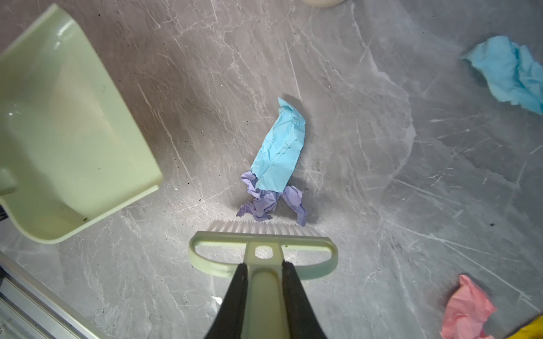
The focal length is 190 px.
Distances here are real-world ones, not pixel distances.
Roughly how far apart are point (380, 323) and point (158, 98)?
0.33 metres

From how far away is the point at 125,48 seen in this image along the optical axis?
22.7 centimetres

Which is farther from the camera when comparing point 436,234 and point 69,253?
point 69,253

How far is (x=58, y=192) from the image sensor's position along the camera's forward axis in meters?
0.17

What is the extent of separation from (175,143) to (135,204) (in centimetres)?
8.7

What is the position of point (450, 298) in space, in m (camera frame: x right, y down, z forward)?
(0.180, 0.123, 0.184)

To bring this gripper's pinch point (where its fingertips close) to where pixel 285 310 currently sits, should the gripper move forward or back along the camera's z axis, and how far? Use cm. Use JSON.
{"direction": "back", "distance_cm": 3.0}

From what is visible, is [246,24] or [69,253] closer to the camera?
[246,24]

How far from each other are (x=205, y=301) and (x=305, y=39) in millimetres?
294

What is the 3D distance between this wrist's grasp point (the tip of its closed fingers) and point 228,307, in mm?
37

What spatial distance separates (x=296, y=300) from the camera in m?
0.06

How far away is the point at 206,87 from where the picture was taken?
0.21 m

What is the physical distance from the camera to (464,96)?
0.587 feet

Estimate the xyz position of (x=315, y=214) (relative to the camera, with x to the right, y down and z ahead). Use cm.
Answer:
(5.3, 5.0, 20.0)

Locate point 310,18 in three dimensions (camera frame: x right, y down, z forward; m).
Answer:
(0.047, -0.140, 0.197)

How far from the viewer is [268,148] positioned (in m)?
0.20

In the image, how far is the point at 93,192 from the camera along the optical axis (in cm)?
16.4

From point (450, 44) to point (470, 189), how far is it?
130mm

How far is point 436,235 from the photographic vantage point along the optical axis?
18.5 centimetres

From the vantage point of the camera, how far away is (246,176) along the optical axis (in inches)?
8.08

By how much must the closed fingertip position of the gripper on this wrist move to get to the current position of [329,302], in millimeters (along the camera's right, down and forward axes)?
(70, 87, 106)

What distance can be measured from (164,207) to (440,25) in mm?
335

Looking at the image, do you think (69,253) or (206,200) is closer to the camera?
(206,200)

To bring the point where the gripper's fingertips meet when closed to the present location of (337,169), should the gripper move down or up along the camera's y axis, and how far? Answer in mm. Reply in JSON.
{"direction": "up", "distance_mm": 45}

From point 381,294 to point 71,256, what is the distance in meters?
0.37
